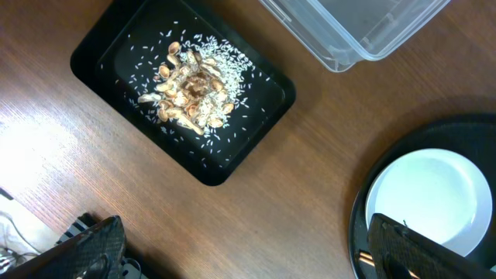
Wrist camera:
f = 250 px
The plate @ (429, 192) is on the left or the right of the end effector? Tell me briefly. Right, that's it.
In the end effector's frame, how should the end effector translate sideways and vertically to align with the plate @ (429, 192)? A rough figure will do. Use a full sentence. Move the gripper 28 cm to the right and 17 cm down.
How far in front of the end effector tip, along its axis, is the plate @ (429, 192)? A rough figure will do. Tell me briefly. 24 cm ahead.
